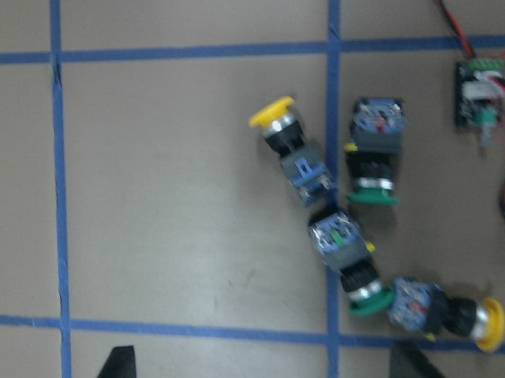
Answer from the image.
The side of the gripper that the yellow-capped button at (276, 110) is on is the right.
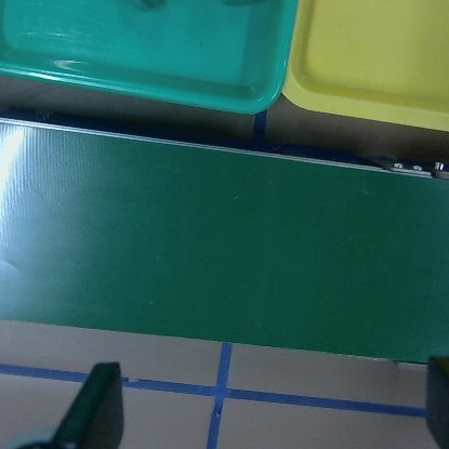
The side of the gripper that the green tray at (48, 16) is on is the left.
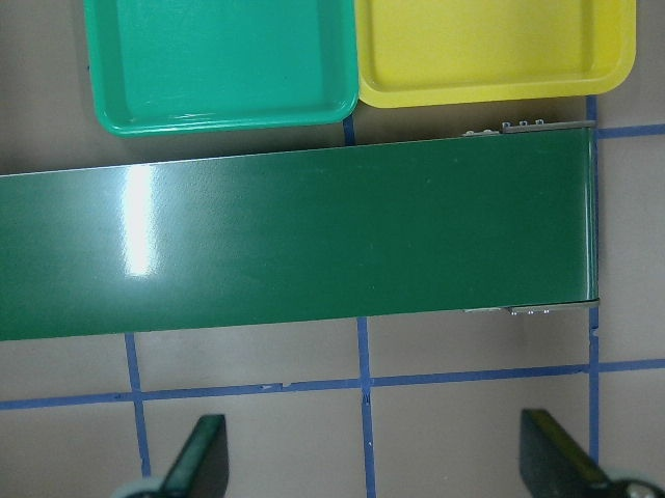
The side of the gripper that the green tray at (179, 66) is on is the left.
